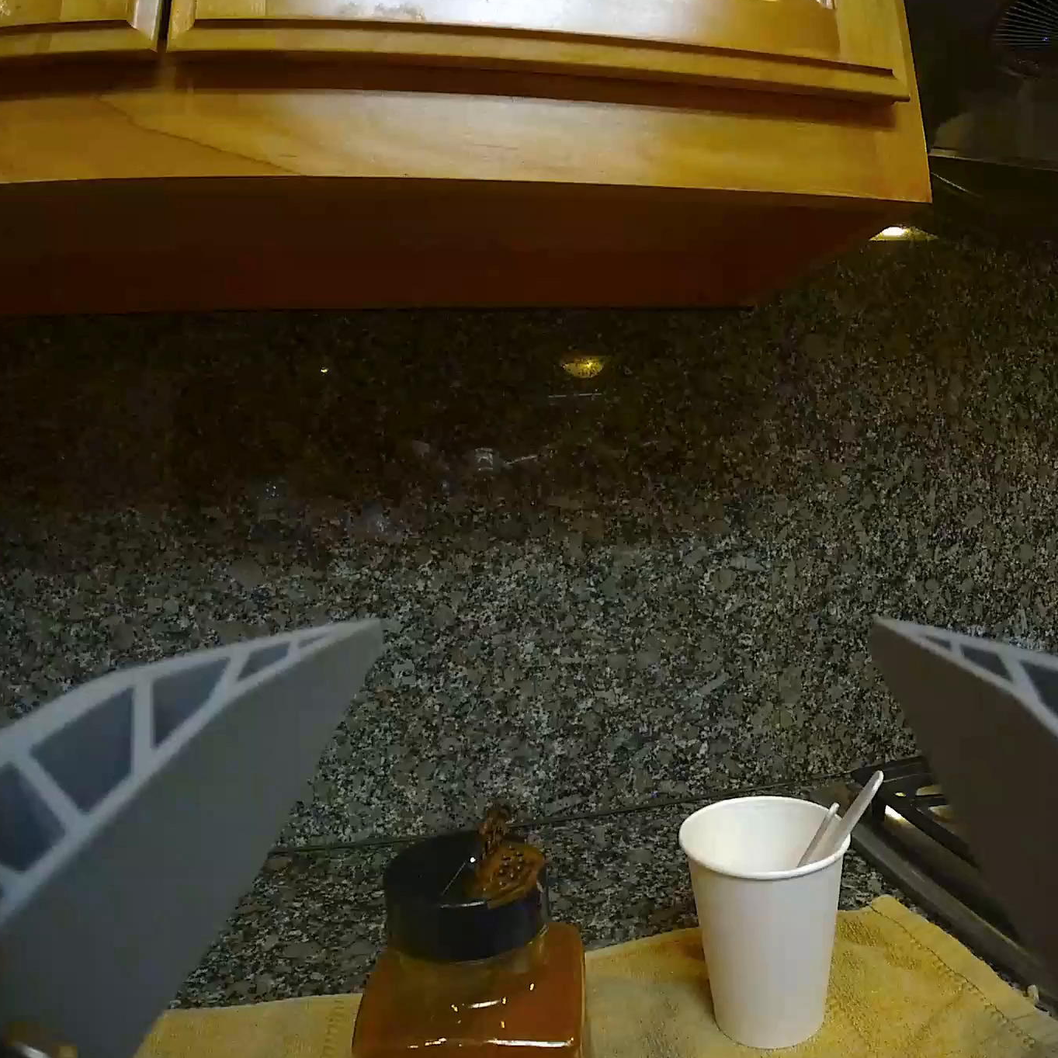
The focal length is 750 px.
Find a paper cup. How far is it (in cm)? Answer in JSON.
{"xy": [764, 914], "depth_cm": 33.8}
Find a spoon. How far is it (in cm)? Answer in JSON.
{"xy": [834, 834], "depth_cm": 36.5}
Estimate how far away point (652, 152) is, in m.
0.41
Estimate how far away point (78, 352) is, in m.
0.58
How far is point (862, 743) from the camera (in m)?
0.72
